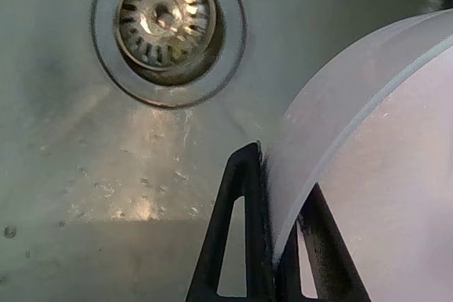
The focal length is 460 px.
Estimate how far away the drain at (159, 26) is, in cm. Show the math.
True span ≈ 11.7 cm
Endpoints: (93, 26), (244, 26)
Span in the image = 244 - 93 = 151 px
Depth = focal length · true span / span in the image = 460 · 11.7 / 151 = 35.6 cm
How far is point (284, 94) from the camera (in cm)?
39.4
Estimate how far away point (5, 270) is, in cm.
34.7
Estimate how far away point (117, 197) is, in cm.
36.4
